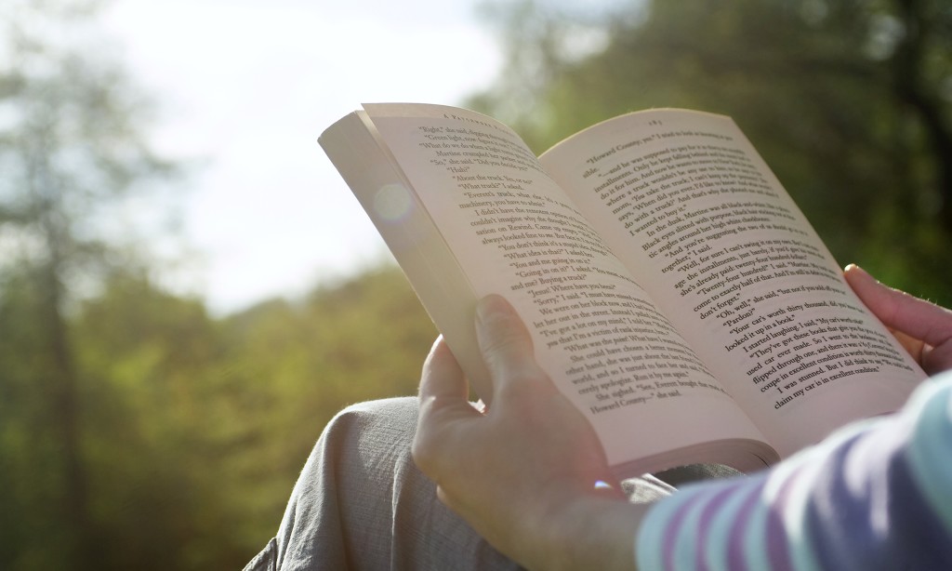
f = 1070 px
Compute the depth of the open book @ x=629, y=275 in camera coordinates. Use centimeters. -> 40.9 cm
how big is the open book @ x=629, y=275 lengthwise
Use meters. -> 0.235 m
